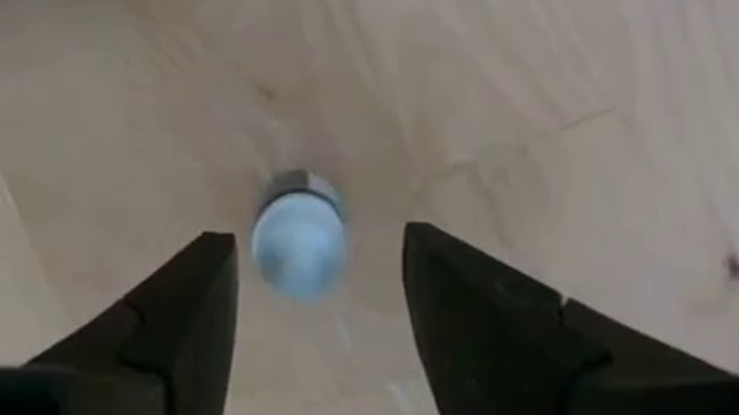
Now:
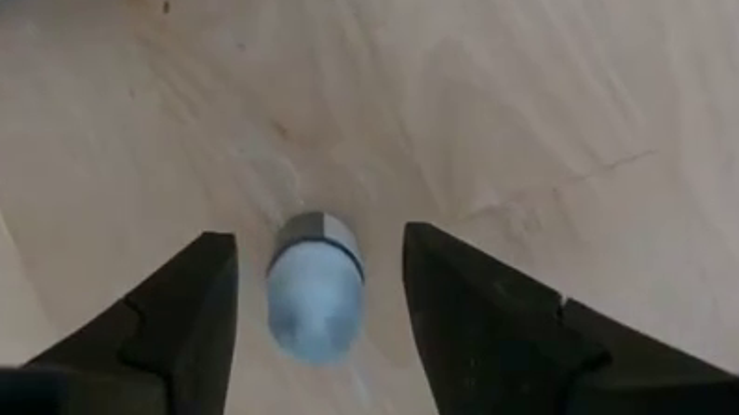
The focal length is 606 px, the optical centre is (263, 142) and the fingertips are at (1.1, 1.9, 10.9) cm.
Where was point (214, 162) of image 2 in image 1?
[205, 124]
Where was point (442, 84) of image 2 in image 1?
[417, 49]
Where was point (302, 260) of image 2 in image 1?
[289, 210]
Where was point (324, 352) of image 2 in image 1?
[311, 290]
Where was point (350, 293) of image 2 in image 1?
[333, 239]
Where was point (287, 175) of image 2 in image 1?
[273, 135]
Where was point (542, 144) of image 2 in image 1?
[510, 103]
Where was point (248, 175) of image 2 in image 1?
[236, 136]
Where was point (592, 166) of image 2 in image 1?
[557, 122]
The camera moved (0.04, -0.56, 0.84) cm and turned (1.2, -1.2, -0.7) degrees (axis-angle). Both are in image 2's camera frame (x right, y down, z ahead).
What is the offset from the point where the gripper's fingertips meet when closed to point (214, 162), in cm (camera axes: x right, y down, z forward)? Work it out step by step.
Same point in image 1: (205, 124)
Lens distortion: small
Corrected for the turn = (205, 124) rotated by (-1.2, 1.2, 0.7) degrees = (218, 136)
Shift in y = 136 - 162 = -26 px
Pixels from centre = 136 - 142 = -6 px
Depth = (focal length · move down - pixels from centre · move ahead) / shift = (606 · (-0.56) - (-6) · 0.84) / (-26) = (-339.36 - (-5.04)) / (-26) = -334.32 / (-26) = 12.9 cm
Right of the camera = (x - centre x) · depth / focal length = (214 - 263) · 12.9 / 606 = -1.0 cm
Down from the camera = (y - centre y) · depth / focal length = (162 - 142) · 12.9 / 606 = 0.4 cm
Offset = (right, down, depth) - fingertips = (-1.0, 0.4, 12.9) - (1.1, 1.9, 10.9) = (-2.1, -1.5, 2.0) cm
Would the fingertips close on that exact spot? no
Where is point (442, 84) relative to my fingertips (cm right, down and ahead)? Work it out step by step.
Same point in image 1: (417, 49)
Lens distortion: small
Corrected for the turn = (417, 49) rotated by (-1.2, 1.2, 0.7) degrees = (431, 63)
Shift in y = 63 - 84 = -21 px
Pixels from centre = 63 - 142 = -79 px
Depth = (focal length · move down - pixels from centre · move ahead) / shift = (606 · (-0.56) - (-79) · 0.84) / (-21) = (-339.36 - (-66.36)) / (-21) = -273 / (-21) = 13.0 cm
Right of the camera = (x - centre x) · depth / focal length = (442 - 263) · 13.0 / 606 = 3.8 cm
Down from the camera = (y - centre y) · depth / focal length = (84 - 142) · 13.0 / 606 = -1.2 cm
Offset = (right, down, depth) - fingertips = (3.8, -1.2, 13.0) - (1.1, 1.9, 10.9) = (2.7, -3.1, 2.1) cm
Would the fingertips close on that exact spot? no
